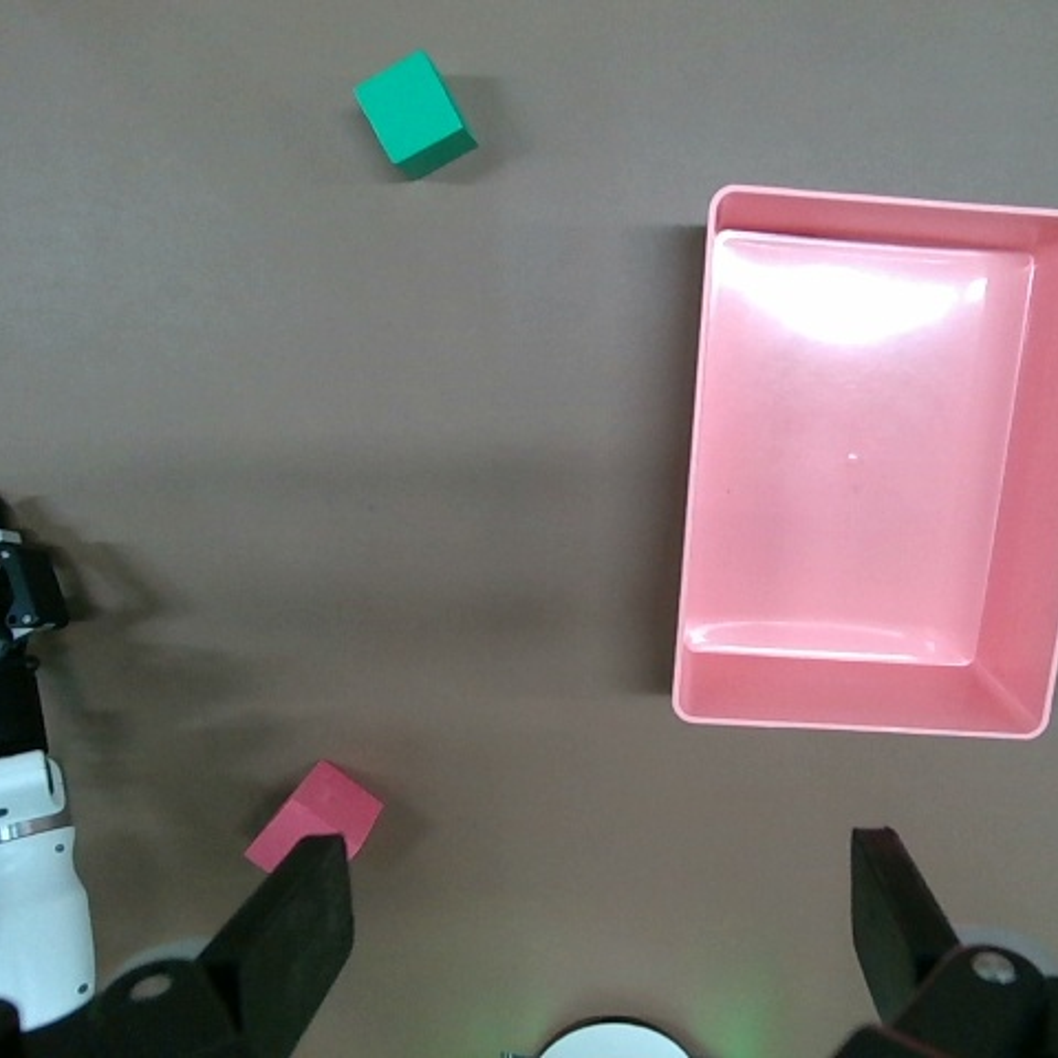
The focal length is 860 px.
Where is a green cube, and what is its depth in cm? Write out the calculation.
Location: (404, 100)
Edge pixels: (377, 137), (450, 97)
Size in pixels = sqrt((450 - 377)^2 + (137 - 97)^2) = 83 px
Actual size: about 5.0 cm
Depth = focal length * actual size / size in pixels = 860 * 5.0 / 83 = 51.8 cm
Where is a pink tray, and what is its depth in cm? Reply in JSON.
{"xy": [904, 375], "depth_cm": 59.1}
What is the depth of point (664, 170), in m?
0.56
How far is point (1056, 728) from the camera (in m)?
0.65
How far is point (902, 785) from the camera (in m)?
0.66
